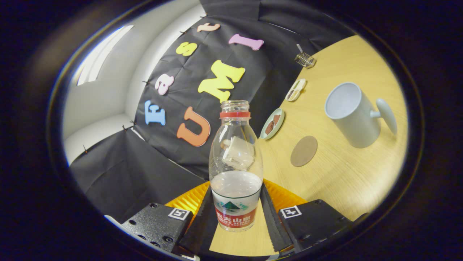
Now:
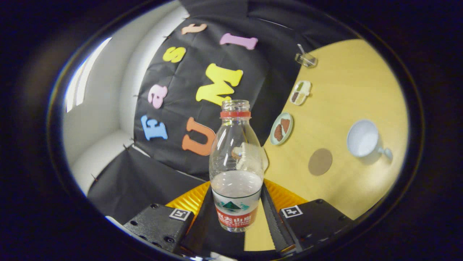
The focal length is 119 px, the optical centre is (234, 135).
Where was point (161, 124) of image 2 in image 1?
[162, 110]
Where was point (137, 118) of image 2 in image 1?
[142, 102]
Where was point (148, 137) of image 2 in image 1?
[147, 122]
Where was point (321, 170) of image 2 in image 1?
[302, 161]
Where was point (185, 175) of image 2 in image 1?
[174, 164]
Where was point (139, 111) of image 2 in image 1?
[145, 96]
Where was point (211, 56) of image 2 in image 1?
[219, 53]
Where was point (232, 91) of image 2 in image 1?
[232, 86]
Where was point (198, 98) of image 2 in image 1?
[200, 90]
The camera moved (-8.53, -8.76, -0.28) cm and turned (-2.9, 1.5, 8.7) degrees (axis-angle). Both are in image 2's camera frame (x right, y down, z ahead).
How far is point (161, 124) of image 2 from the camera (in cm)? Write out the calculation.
Match in image 1: (162, 110)
Lens distortion: too large to triangulate
Depth by eye: about 95.5 cm
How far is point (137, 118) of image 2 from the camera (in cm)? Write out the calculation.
Match in image 1: (142, 102)
Lens distortion: too large to triangulate
Depth by eye: about 98.1 cm
